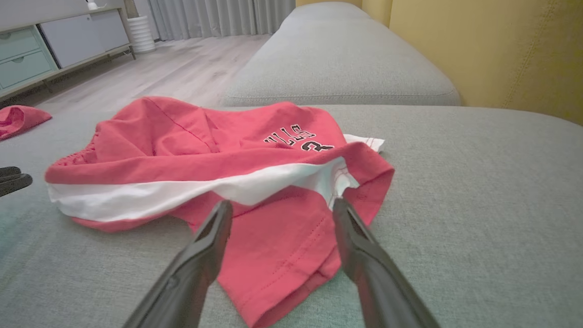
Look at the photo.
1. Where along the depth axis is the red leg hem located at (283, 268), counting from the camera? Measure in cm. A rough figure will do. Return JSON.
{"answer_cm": 15}
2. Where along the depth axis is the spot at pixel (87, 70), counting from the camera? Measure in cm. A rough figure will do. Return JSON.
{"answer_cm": 245}
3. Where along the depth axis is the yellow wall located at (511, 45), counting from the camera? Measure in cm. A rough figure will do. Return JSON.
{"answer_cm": 46}
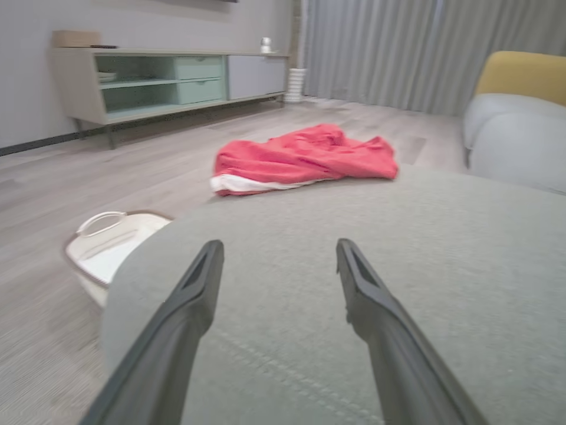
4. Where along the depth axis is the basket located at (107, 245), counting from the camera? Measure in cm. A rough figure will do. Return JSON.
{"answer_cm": 71}
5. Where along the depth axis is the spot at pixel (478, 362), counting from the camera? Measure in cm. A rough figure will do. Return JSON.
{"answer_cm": 19}
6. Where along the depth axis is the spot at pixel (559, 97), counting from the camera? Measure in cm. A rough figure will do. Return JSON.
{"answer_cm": 212}
